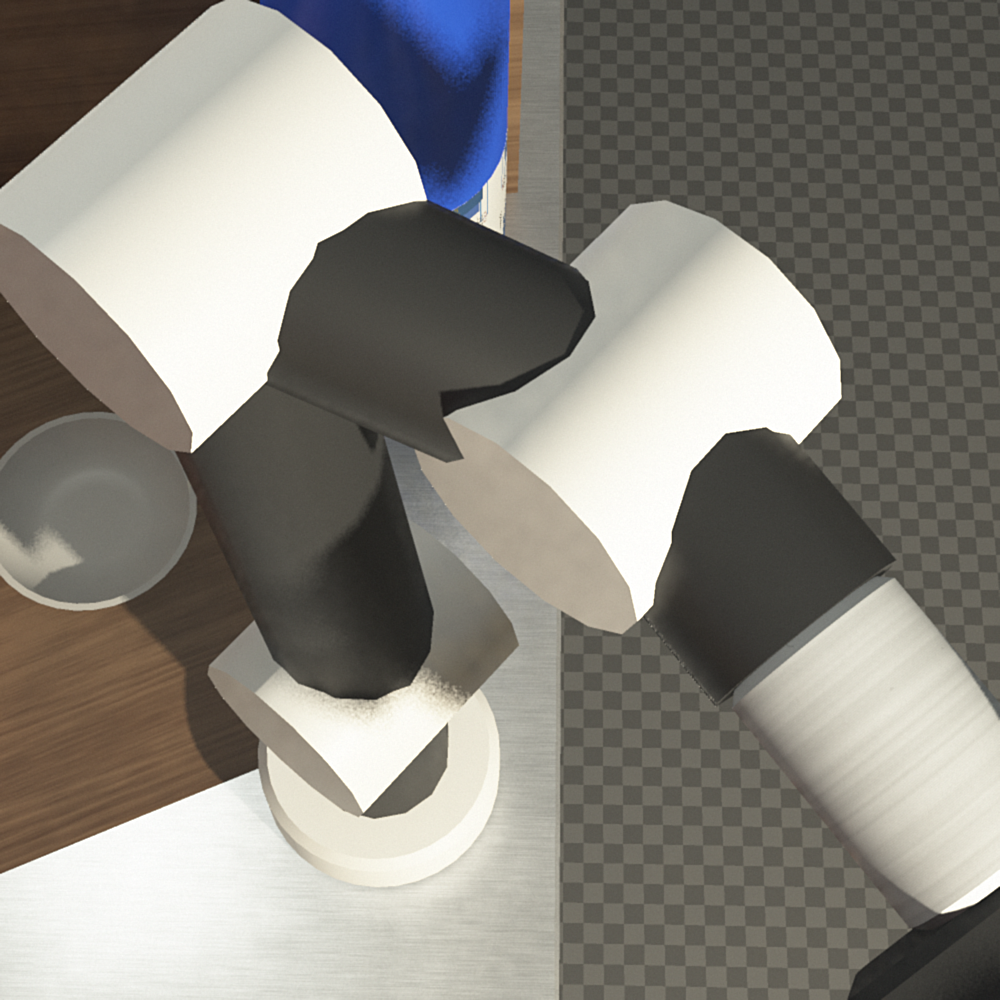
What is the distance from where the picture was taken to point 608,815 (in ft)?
5.209

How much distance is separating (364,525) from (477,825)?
26.2 cm

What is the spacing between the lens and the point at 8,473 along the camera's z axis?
2.845ft

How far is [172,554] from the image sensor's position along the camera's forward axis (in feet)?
2.794

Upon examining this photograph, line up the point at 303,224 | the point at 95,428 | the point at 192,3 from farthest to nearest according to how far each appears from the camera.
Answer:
the point at 95,428, the point at 192,3, the point at 303,224

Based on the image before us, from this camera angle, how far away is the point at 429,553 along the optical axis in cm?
67.8

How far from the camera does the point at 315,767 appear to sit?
2.235ft

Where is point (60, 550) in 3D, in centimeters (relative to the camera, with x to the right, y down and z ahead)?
(-19.0, 2.2, 86.8)

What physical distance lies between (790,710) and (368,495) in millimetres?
152

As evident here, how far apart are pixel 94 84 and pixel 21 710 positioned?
26.2 cm

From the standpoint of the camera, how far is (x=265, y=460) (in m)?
0.523

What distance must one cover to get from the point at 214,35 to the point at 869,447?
131.3cm

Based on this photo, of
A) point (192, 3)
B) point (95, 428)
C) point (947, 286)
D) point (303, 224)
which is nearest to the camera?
point (303, 224)

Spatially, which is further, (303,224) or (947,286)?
(947,286)

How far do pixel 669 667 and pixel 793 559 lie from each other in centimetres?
117.9

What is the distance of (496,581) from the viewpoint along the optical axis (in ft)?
2.851

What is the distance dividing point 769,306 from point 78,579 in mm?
462

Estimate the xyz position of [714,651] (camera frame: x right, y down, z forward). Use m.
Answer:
(0.051, 0.036, 0.473)

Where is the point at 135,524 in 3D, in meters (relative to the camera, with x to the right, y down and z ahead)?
(-0.159, 0.011, 0.873)

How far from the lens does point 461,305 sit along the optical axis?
46.5cm

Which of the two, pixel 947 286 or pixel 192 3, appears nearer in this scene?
pixel 192 3

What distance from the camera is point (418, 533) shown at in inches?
26.81

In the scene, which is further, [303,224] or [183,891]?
[183,891]
